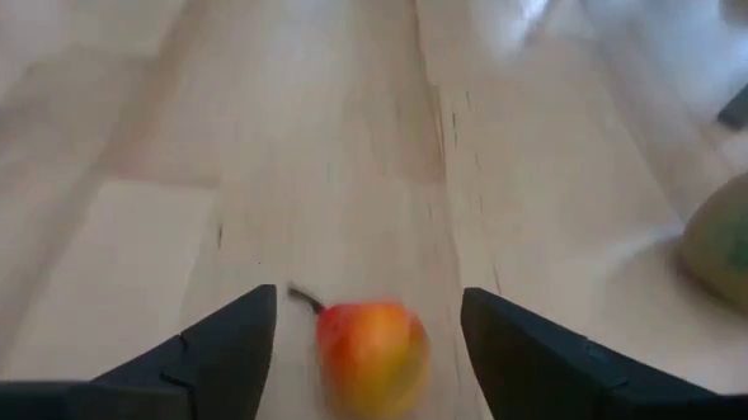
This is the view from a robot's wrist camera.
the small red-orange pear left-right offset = Left by 0.002 m
